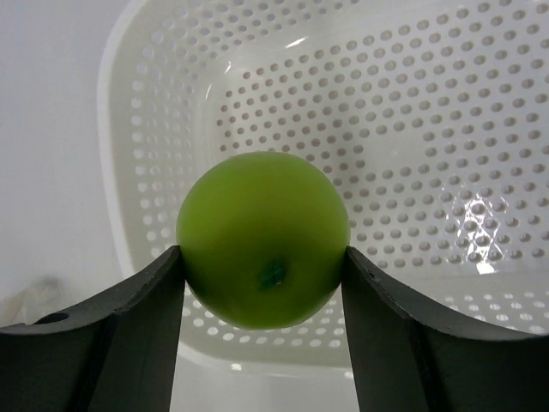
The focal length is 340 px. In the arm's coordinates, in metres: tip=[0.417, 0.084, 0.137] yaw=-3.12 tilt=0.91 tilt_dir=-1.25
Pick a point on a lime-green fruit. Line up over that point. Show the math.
Lime-green fruit: at (263, 233)
Spot straight below the gripper: (266, 254)
Offset right in the picture ≈ 0.010 m
Offset up in the picture ≈ 0.012 m
Picture right, in the arm's axes = (cos(yaw), sin(yaw)) = (cos(-3.12), sin(-3.12)) = (-1.000, -0.022)
Picture up, in the arm's axes = (-sin(yaw), cos(yaw)) = (0.022, -1.000)
Move = offset right × picture right + offset up × picture up = 0.010 × (-1.000, -0.022) + 0.012 × (0.022, -1.000) = (-0.010, -0.012) m
Target = tip + move = (0.417, 0.084) + (-0.010, -0.012) = (0.407, 0.072) m
Distance to move = √((-0.010)² + (-0.012)²) = 0.016 m
Lined up already (within 0.02 m)? 0.016 < 0.02, so yes
